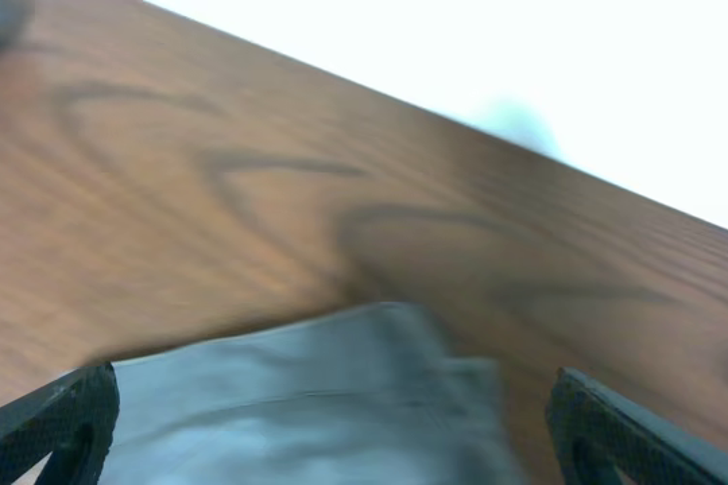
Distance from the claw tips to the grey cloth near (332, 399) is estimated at ten centimetres.
